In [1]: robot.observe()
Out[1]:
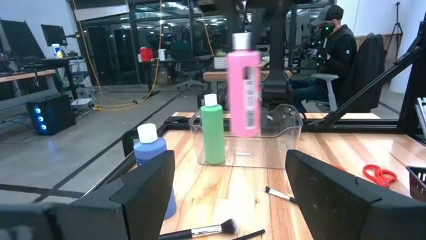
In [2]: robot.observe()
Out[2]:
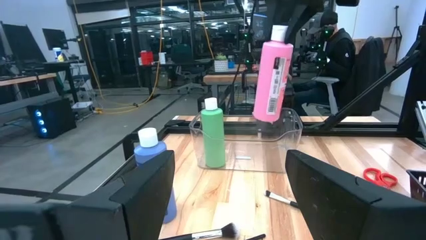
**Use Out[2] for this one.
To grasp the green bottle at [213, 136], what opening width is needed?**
The real width of the green bottle at [213, 136] is roughly 4.8 cm.

